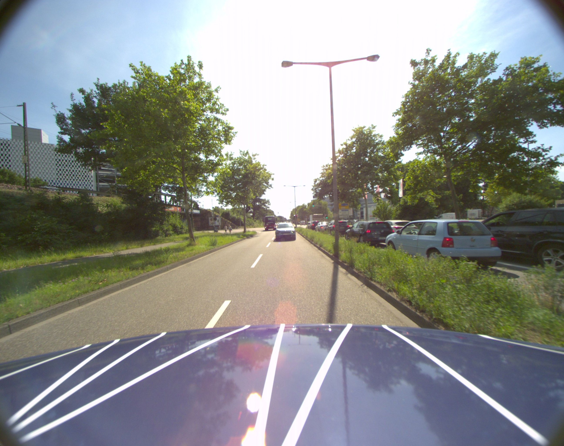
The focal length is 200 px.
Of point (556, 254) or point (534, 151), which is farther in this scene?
point (534, 151)

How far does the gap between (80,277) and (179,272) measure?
8.78ft

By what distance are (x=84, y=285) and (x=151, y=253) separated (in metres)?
7.55

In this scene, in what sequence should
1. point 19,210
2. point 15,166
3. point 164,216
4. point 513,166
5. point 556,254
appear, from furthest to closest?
point 15,166 → point 164,216 → point 19,210 → point 513,166 → point 556,254

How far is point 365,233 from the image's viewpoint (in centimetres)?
1088

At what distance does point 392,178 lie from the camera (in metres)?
24.3

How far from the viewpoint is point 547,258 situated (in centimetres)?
541

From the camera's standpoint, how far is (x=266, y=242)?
1749cm

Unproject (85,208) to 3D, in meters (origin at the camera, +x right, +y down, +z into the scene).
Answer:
(-17.56, -1.50, 17.64)

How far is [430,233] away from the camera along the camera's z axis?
6359 mm

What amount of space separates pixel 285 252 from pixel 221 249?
4.52m

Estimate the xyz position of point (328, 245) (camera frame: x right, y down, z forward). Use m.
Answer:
(2.50, 1.11, 10.99)

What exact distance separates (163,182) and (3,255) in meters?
9.29

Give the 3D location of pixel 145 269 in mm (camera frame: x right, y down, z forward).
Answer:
(-4897, 1586, 7044)

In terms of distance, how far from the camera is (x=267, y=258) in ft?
30.8

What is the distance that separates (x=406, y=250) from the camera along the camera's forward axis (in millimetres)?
7021

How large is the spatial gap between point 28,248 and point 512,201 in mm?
36461

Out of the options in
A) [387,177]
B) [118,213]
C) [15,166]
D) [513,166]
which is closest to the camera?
[513,166]

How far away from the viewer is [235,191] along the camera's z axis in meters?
27.1

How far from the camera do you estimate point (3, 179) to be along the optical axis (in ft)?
130

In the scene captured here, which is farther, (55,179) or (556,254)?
(55,179)

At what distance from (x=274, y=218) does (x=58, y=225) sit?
1301 inches

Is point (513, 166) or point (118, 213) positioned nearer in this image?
point (513, 166)
